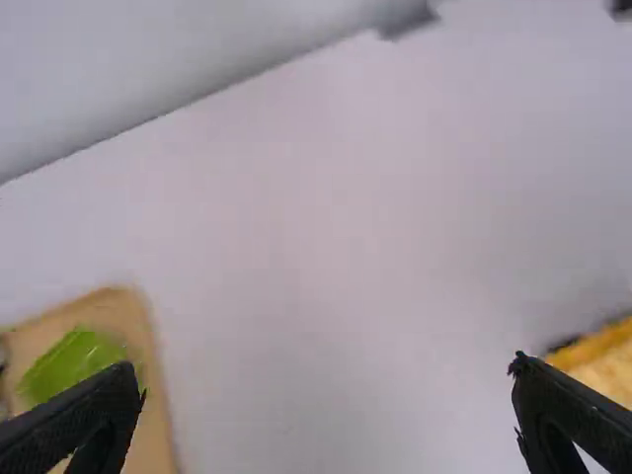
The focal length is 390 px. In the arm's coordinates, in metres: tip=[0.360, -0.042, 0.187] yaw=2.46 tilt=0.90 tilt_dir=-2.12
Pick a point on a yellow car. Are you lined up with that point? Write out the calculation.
Yellow car: pixel (602, 367)
Going straight down, the gripper lands at: (375, 405)
Offset right in the image ~ 0.150 m
Offset up in the image ~ 0.019 m
Image right, in the arm's axes = (cos(yaw), sin(yaw)) = (cos(2.46), sin(2.46)) = (-0.777, 0.630)
Image up, in the arm's axes = (-sin(yaw), cos(yaw)) = (-0.630, -0.777)
Move = offset right * image right + offset up * image up = 0.150 * (-0.777, 0.630) + 0.019 * (-0.630, -0.777) = (-0.129, 0.080) m
New position = tip + move = (0.360, -0.042) + (-0.129, 0.080) = (0.231, 0.038) m
Length of the move = sqrt((-0.129)**2 + 0.080**2) = 0.152 m
Lined up (within 0.02 m)? 0.152 >= 0.02, so no
